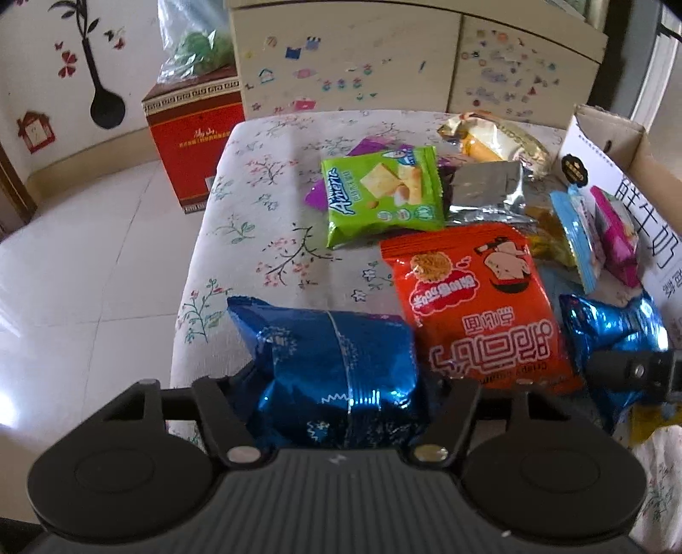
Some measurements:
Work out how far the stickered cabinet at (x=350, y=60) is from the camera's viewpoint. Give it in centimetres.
30.7 centimetres
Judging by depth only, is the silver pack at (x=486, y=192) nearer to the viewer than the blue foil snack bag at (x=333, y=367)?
no
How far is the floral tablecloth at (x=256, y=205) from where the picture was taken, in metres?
0.241 metres
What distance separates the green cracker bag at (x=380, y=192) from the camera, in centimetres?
20.1 centimetres
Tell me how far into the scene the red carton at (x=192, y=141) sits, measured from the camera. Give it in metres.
0.525 metres
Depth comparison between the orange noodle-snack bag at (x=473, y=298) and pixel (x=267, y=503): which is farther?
the orange noodle-snack bag at (x=473, y=298)
